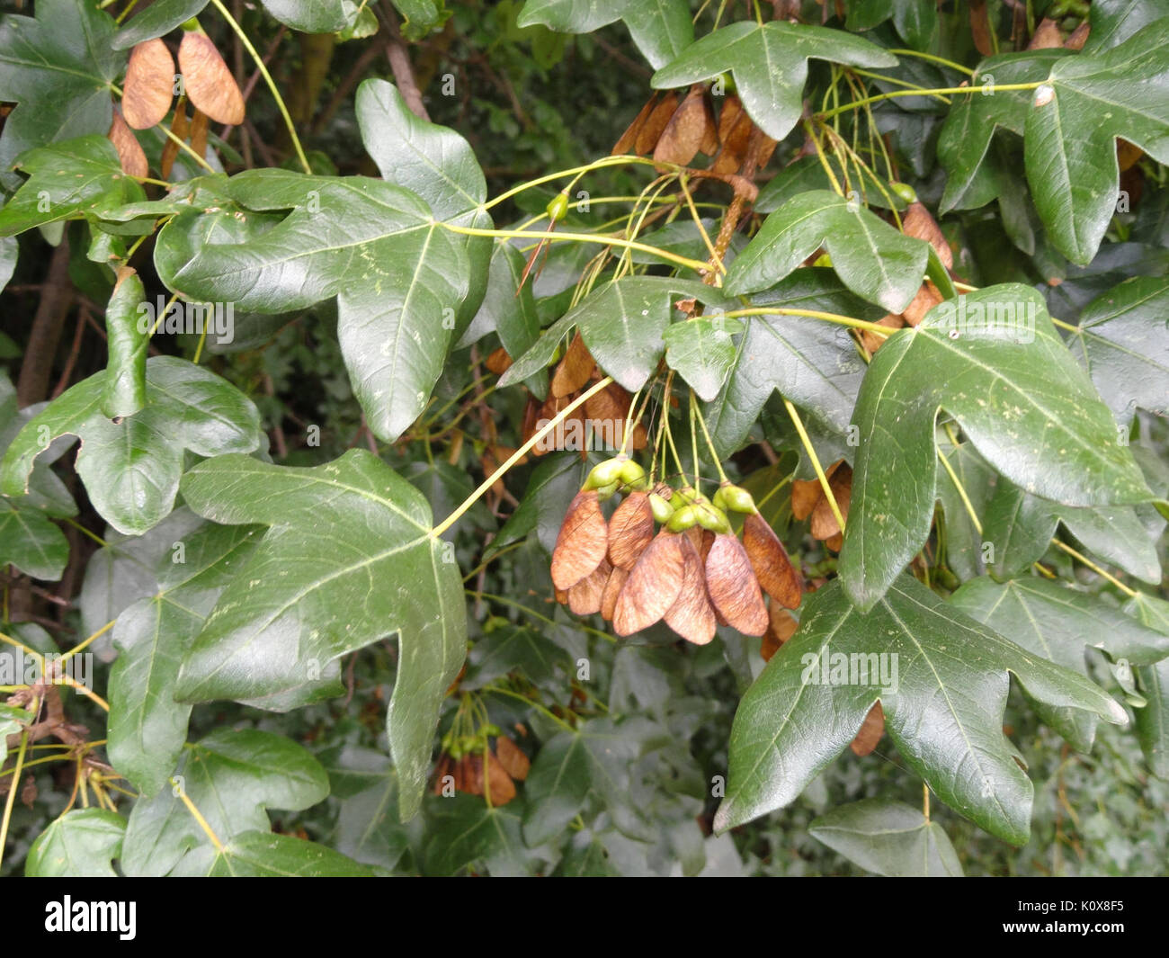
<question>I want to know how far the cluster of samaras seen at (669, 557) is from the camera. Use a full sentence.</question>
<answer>The cluster of samaras seen at (669, 557) appears at a camera distance of 0.203 m.</answer>
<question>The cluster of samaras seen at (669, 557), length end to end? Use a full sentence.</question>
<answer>The real-world length of the cluster of samaras seen at (669, 557) comes to approximately 0.043 m.</answer>
